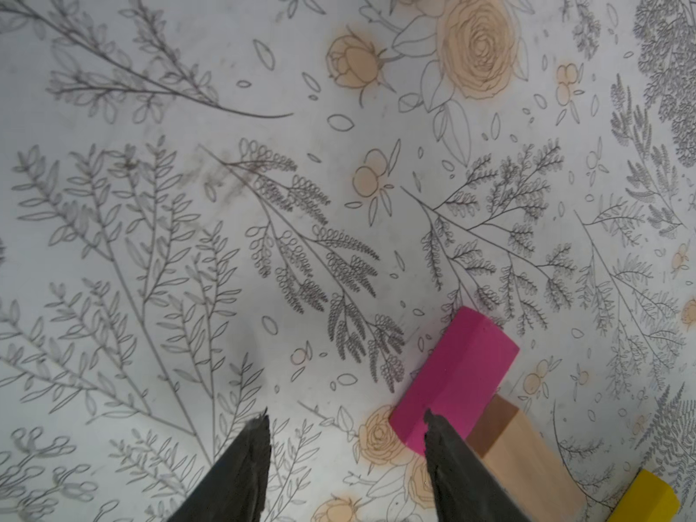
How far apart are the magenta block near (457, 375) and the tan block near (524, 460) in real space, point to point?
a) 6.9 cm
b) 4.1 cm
a
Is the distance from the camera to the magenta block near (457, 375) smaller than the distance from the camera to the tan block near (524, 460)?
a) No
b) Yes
b
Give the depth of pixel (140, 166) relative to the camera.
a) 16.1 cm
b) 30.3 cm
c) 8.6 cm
c
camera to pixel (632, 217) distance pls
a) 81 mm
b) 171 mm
b
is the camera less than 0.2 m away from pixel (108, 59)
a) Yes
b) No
a
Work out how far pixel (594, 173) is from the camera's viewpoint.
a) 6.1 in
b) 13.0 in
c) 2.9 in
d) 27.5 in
a
